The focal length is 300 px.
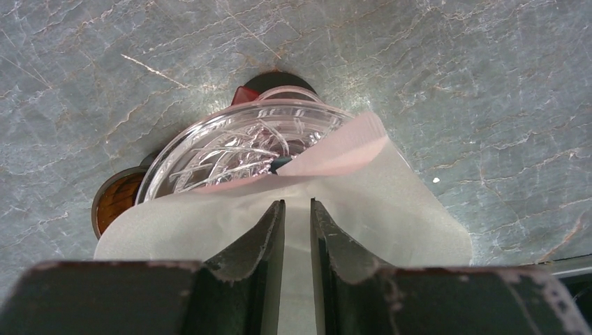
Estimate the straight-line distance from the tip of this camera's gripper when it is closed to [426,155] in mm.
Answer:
229

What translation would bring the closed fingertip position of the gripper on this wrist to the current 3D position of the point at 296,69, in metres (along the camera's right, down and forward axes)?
(-0.003, -0.112, 0.137)

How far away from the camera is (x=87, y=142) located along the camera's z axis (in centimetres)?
29.7

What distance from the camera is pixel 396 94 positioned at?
301 millimetres

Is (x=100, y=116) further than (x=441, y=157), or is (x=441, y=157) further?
(x=441, y=157)

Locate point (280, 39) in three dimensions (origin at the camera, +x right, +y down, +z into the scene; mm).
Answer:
(-18, -118, 275)

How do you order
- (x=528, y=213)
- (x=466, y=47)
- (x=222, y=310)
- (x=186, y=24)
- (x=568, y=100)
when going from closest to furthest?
(x=222, y=310)
(x=186, y=24)
(x=466, y=47)
(x=568, y=100)
(x=528, y=213)

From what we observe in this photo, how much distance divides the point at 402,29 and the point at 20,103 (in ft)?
1.19

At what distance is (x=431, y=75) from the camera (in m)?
0.30

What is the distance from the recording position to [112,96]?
0.28 m

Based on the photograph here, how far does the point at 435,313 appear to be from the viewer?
30 mm

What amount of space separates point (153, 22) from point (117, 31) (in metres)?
0.03

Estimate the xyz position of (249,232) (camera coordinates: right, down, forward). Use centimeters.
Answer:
(-1.7, 2.1, 10.1)

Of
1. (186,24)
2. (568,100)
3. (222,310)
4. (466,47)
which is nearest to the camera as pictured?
(222,310)

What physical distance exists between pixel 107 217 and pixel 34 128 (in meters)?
0.13

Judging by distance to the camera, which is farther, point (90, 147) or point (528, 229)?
point (528, 229)

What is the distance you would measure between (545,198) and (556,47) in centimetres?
17.5

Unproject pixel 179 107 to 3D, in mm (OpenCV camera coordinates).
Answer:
(-118, -59, 291)

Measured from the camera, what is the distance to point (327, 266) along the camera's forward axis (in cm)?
7.4

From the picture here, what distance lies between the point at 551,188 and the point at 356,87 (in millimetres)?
272

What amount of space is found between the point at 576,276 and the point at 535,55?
31.4 cm

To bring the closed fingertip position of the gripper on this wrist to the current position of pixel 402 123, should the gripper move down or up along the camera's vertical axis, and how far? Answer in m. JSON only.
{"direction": "up", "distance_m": 0.065}

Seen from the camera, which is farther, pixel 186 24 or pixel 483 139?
pixel 483 139

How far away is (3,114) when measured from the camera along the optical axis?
0.28 metres

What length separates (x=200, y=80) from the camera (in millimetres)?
284

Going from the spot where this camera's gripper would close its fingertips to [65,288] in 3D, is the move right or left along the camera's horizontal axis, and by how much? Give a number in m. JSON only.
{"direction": "left", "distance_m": 0.023}

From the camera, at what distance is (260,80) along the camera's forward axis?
28.2 cm
